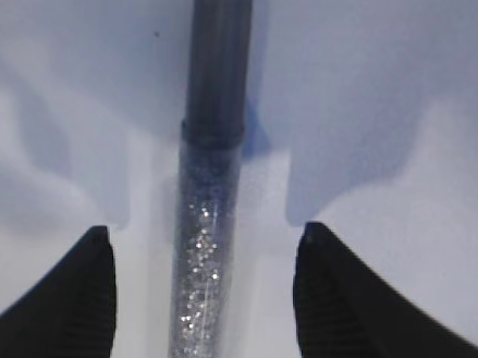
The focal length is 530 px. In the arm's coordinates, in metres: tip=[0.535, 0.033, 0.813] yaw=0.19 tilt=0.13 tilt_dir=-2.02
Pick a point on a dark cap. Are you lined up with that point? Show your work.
Dark cap: pixel (216, 62)
Spot straight below the gripper: (203, 222)
Gap right in the image ≈ 0.001 m
Gap up in the image ≈ 0.039 m
Image right, in the arm's axes = (cos(yaw), sin(yaw)) = (cos(0.19), sin(0.19)) = (0.982, 0.189)
Image up, in the arm's axes = (-sin(yaw), cos(yaw)) = (-0.189, 0.982)
Move = gap right × image right + gap up × image up = 0.001 × (0.982, 0.189) + 0.039 × (-0.189, 0.982) = (-0.006, 0.038) m
Target = tip + move = (0.535, 0.033) + (-0.006, 0.038) = (0.529, 0.071) m
Distance to move = √((-0.006)² + 0.038²) = 0.038 m
Lined up (within 0.02 m)? 0.038 ≥ 0.02, so no
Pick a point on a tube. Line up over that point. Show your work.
Tube: pixel (207, 300)
Spot straight below the gripper: (203, 222)
Gap right in the image ≈ 0.000 m
Gap up in the image ≈ -0.025 m
Image right, in the arm's axes = (cos(yaw), sin(yaw)) = (cos(0.19), sin(0.19)) = (0.982, 0.189)
Image up, in the arm's axes = (-sin(yaw), cos(yaw)) = (-0.189, 0.982)
Move = gap right × image right + gap up × image up = 0.000 × (0.982, 0.189) + (-0.025) × (-0.189, 0.982) = (0.005, -0.025) m
Target = tip + move = (0.535, 0.033) + (0.005, -0.025) = (0.540, 0.008) m
Distance to move = √(0.005² + (-0.025)²) = 0.025 m
Lined up already (within 0.02 m)? 0.025 ≥ 0.02, so no
